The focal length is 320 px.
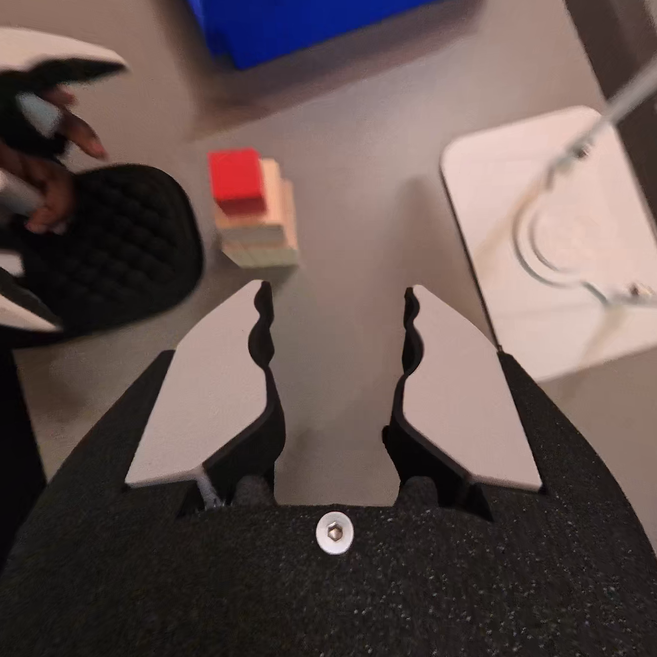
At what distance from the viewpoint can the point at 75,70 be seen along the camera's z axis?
0.519ft

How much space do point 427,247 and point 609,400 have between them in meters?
0.208

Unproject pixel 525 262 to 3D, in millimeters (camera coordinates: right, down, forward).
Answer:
(173, -59, 272)

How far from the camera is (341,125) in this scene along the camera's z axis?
11.00 inches

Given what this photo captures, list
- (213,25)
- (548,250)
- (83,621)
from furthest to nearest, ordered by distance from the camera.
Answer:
(548,250) > (213,25) > (83,621)

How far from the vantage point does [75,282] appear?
25.4 centimetres

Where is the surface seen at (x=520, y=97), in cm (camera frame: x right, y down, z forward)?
(18.1, -21.7, 28.3)

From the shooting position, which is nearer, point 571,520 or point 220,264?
point 571,520

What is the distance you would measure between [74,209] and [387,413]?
0.299 m

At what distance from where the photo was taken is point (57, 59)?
0.152m

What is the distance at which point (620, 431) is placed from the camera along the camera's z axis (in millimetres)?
278

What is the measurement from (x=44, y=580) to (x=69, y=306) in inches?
10.26

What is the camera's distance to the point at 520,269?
0.276 meters

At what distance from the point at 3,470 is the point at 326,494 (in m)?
0.251

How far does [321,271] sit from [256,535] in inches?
9.44

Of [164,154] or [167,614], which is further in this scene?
[164,154]

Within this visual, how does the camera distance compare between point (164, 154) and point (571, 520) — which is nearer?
point (571, 520)

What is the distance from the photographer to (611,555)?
0.169ft

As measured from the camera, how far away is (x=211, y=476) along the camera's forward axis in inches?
2.53

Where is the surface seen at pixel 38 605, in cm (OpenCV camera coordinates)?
(-4.0, 3.8, 4.9)

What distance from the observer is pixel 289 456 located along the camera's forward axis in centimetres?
27.2

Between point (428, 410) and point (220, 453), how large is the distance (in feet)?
0.149

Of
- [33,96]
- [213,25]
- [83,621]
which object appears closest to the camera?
[83,621]
